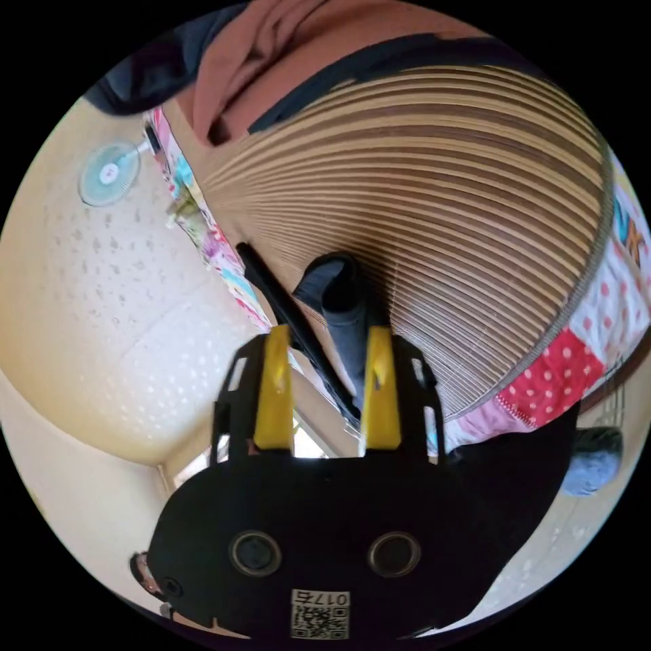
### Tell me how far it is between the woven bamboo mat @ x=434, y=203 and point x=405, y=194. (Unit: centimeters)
1.6 centimeters

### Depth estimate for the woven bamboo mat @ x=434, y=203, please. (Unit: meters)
0.071 meters

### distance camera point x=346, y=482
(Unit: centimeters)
4.3 centimeters

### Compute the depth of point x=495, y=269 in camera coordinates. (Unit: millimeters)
68 millimeters

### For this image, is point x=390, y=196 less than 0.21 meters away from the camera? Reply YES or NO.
YES

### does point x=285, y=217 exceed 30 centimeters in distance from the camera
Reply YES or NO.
NO

